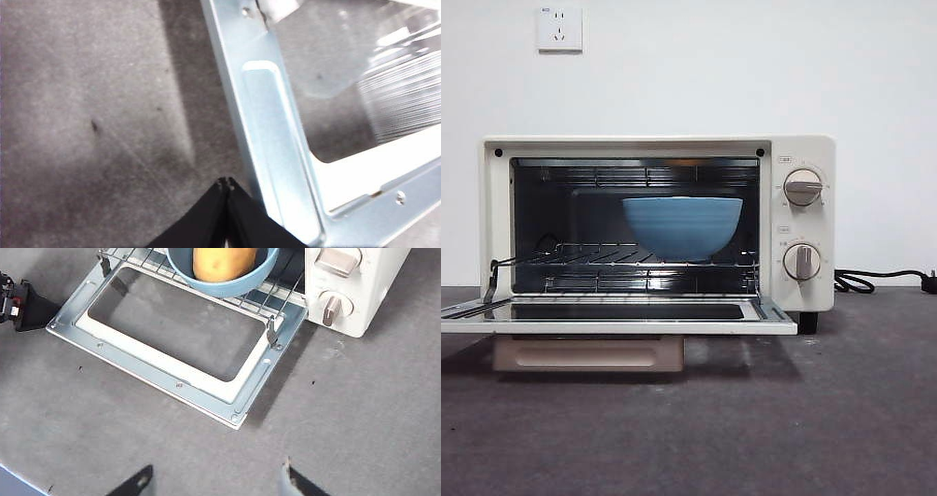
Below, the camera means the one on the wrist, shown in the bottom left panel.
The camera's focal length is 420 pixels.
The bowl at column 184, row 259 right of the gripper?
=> Nope
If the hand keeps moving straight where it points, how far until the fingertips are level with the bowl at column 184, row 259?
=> 36.6 cm
